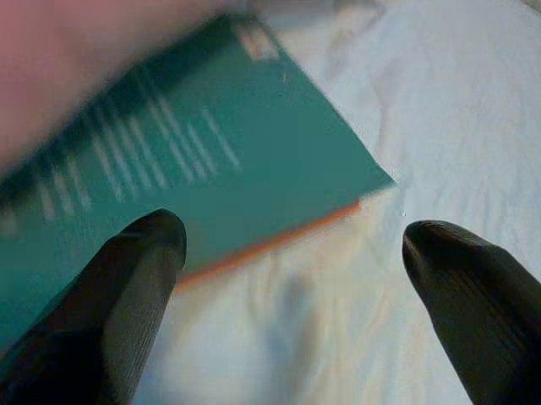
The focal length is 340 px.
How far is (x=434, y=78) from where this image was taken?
324mm

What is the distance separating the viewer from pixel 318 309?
162mm

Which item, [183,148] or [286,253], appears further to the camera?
[286,253]

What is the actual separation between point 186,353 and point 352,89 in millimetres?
208

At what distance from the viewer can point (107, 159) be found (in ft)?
0.419

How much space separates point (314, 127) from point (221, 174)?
0.186 feet

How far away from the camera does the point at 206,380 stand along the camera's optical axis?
13.2 cm

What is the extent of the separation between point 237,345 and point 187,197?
2.52 inches

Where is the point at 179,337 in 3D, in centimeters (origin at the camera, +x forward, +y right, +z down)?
(13.3, -3.5, 5.4)

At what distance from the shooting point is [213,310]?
0.463 feet

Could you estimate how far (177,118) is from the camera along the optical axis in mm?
146

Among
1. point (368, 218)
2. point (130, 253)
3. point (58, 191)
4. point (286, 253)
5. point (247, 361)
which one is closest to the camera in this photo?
point (130, 253)

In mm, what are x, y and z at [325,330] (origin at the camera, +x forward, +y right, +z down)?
(159, 26, 60)

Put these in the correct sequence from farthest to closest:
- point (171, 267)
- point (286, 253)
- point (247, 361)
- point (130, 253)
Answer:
1. point (286, 253)
2. point (247, 361)
3. point (171, 267)
4. point (130, 253)

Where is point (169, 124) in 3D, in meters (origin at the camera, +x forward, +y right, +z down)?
(0.143, -0.042, -0.032)

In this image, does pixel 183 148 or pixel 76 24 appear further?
pixel 183 148

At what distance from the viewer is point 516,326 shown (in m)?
0.060

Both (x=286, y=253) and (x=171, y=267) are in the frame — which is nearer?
(x=171, y=267)

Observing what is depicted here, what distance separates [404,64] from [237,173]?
24.2 centimetres

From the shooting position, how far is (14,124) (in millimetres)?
77

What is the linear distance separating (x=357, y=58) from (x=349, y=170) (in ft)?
0.518

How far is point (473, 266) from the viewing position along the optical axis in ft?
0.231

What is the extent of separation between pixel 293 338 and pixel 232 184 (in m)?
0.073
